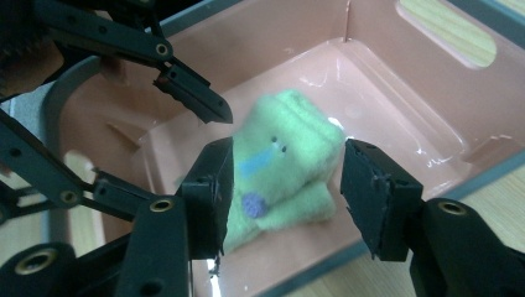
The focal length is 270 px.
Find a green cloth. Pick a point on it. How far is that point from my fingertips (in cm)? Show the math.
Where the fingertips would meet: at (283, 163), depth ≈ 11.2 cm
Green cloth: at (281, 167), depth ≈ 16.9 cm
Forward = object depth - fingertip depth = 16.9 - 11.2 = 5.7 cm
Right of the fingertips ≈ 0.3 cm
Down from the fingertips ≈ 0.6 cm
Total distance = √(forward² + right² + down²) = √(5.7² + 0.3² + 0.6²) = 5.7 cm
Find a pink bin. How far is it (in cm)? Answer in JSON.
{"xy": [398, 104], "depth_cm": 22.3}
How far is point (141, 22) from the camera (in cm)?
12.5
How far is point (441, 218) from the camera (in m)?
0.06
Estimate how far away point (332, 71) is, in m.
0.25
